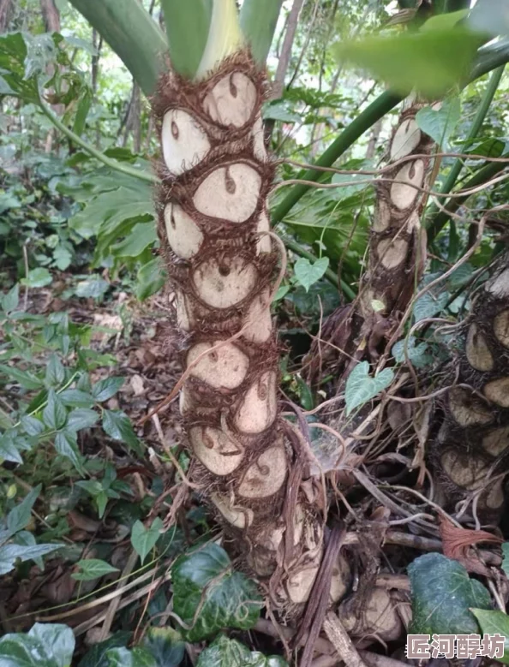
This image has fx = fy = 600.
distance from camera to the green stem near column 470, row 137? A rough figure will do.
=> about 741 mm
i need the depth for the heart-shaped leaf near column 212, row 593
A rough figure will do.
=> about 552 mm
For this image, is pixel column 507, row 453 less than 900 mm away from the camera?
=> yes
